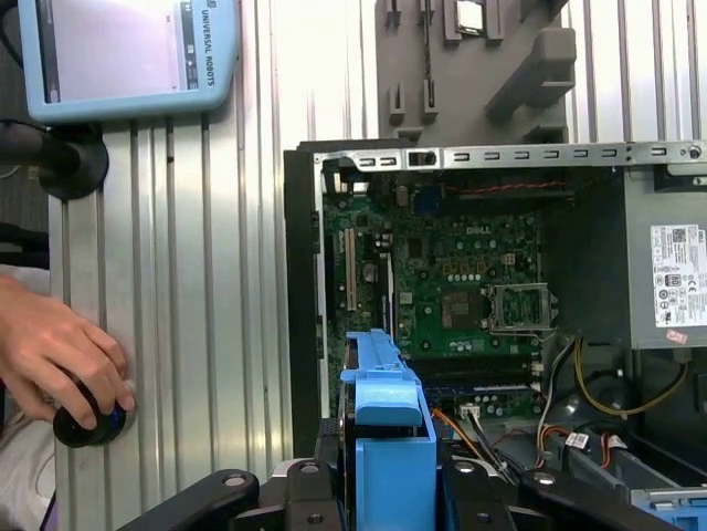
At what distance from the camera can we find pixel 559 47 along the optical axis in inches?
13.65

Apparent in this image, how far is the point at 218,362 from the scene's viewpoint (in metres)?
0.486

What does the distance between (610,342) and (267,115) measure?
1.341 feet

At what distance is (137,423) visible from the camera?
483 millimetres

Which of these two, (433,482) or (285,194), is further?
(285,194)

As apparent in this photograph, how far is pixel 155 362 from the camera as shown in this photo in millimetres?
485

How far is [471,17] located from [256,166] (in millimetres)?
288

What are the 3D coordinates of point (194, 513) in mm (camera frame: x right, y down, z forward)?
(-34, 53, 94)

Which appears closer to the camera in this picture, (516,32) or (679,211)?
(679,211)

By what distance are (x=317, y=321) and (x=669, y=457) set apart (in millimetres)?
348

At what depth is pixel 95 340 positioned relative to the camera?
45.2cm

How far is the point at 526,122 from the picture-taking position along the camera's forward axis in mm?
488

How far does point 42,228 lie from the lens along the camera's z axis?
4.269 ft

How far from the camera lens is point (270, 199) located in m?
0.491

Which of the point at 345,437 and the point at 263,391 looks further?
the point at 263,391

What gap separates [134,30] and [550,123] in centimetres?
46.5

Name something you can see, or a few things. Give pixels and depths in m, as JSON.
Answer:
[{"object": "knob", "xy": [73, 431], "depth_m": 0.429}]

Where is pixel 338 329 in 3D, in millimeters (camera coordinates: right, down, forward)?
(-13, 62, 466)
